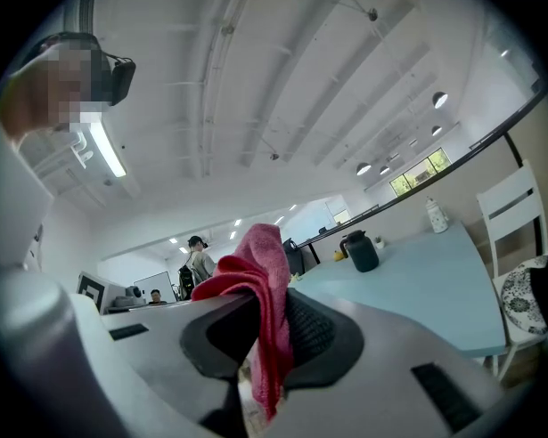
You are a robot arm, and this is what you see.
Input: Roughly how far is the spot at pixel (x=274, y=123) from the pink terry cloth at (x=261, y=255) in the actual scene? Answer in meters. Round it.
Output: 3.5 m
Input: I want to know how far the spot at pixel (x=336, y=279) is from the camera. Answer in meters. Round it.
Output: 0.7 m
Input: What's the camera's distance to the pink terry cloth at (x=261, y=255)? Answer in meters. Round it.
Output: 0.1 m
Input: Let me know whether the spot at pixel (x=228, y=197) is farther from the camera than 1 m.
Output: Yes
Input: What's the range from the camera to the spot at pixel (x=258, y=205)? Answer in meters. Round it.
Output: 3.4 m
